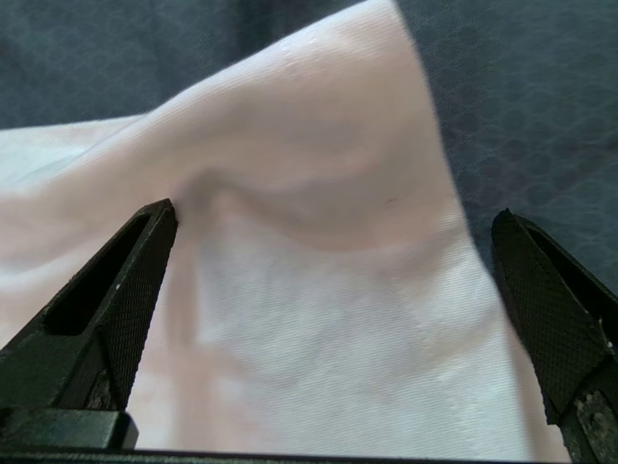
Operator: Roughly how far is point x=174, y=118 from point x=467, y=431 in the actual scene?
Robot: 4.6 inches
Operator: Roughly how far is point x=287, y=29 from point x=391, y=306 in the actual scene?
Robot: 3.8 inches
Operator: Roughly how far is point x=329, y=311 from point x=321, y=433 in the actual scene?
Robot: 1.4 inches
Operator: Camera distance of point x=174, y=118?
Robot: 4.2 inches
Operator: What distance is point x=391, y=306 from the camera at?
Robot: 4.8 inches
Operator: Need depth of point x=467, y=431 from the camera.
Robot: 4.6 inches
